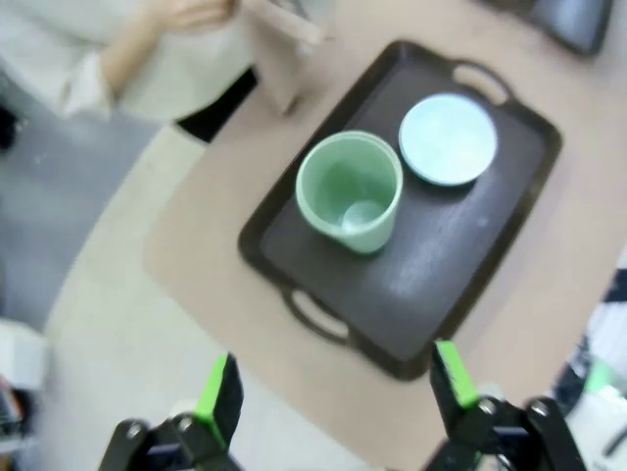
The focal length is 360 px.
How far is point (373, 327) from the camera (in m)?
0.417
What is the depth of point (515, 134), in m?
0.417
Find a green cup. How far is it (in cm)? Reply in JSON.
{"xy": [350, 191], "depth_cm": 40.5}
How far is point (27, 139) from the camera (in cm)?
205.4
